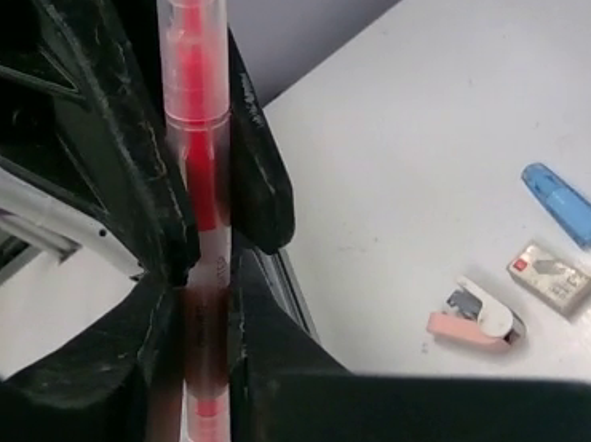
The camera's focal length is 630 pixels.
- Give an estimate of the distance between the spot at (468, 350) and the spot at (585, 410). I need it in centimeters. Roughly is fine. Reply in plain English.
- Straight-line distance, the spot at (468, 350) to the spot at (585, 410): 49 cm.
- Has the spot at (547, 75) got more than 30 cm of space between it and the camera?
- Yes.
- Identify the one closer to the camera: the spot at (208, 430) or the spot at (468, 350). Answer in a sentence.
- When the spot at (208, 430) and the spot at (468, 350) are compared by distance to the camera, the closer is the spot at (208, 430).
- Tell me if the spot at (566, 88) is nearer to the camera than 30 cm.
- No.
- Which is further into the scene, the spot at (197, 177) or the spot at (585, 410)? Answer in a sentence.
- Checking the spot at (197, 177) against the spot at (585, 410), the farther from the camera turns out to be the spot at (197, 177).
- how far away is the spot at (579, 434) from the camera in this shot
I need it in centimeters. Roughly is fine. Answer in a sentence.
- As far as I can tell, the spot at (579, 434) is 3 cm from the camera.
